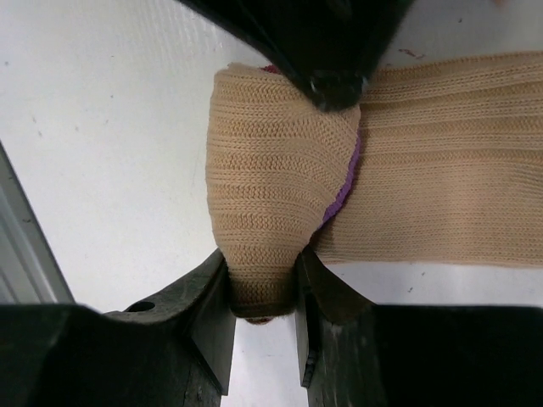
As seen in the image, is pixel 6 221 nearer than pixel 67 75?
No

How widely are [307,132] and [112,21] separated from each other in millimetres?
108

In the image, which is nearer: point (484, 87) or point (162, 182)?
point (484, 87)

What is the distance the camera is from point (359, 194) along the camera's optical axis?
0.131 m

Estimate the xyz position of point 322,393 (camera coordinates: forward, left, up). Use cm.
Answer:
(6.7, -0.9, -3.9)

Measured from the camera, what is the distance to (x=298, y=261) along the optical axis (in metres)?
0.114

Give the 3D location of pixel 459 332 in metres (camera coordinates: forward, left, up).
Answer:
(0.032, -0.018, -0.013)

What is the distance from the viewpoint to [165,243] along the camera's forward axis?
0.183 meters

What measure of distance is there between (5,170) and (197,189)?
5.31 inches

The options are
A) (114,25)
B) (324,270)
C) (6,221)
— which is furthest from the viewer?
(6,221)

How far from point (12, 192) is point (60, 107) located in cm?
7.9

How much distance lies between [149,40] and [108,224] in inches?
4.14

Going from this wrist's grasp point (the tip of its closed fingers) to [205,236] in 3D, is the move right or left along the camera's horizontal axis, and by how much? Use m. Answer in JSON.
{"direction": "left", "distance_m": 0.032}

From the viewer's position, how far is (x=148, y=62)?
0.479 ft

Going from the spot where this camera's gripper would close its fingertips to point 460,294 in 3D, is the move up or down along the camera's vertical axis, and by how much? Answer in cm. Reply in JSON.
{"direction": "down", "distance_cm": 2.1}

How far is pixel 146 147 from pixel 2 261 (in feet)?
0.538

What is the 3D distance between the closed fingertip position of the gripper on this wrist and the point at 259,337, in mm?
70

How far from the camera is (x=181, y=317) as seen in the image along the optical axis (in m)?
0.064

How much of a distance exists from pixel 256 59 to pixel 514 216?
11.2cm

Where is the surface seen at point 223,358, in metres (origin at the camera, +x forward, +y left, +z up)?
(0.100, 0.017, -0.047)

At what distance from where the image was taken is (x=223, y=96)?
10.3 centimetres

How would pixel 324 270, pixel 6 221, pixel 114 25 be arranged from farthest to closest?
pixel 6 221, pixel 114 25, pixel 324 270

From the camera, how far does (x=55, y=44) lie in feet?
0.515

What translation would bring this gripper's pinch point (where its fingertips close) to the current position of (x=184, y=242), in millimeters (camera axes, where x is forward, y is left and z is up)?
(29, 45, -3)

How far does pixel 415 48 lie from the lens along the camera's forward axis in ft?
0.374

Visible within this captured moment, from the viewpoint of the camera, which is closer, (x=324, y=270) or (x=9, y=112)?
(x=324, y=270)

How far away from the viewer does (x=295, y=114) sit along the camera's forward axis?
3.95 inches
